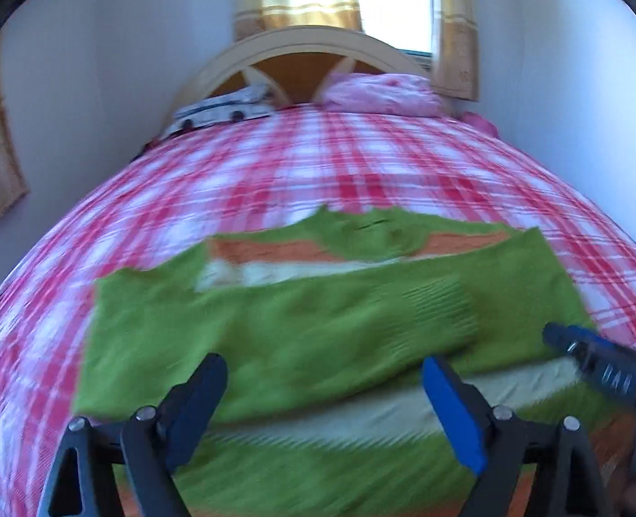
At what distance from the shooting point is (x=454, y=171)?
1.474ft

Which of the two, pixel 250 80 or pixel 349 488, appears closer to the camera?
pixel 349 488

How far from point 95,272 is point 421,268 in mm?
396

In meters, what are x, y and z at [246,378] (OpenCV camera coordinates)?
(-0.043, 0.071, 0.150)

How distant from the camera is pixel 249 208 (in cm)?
36.0

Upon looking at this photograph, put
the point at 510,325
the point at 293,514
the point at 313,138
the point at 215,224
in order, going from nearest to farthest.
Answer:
the point at 293,514, the point at 510,325, the point at 215,224, the point at 313,138

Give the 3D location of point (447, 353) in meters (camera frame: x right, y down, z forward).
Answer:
(0.082, 0.058, 0.152)

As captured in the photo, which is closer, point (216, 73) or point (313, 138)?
point (313, 138)

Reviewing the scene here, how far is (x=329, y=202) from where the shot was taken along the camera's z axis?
0.357 meters

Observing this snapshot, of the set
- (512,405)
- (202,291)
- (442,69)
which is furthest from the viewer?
(442,69)

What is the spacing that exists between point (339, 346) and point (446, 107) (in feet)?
6.005

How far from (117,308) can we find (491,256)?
0.357 m

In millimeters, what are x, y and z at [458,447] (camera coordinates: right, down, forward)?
(42, 55, 60)

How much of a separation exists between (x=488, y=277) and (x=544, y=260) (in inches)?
3.54

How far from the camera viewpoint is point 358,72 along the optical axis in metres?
1.325

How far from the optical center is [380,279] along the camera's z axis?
8.52 inches

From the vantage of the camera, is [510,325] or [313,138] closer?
[510,325]

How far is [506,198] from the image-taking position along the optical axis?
36.7 centimetres

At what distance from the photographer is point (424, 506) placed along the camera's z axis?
80 mm

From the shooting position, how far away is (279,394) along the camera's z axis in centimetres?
14.1

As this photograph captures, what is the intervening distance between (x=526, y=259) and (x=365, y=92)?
1164mm

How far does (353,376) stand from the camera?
145mm

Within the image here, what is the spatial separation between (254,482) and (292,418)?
4.2 centimetres
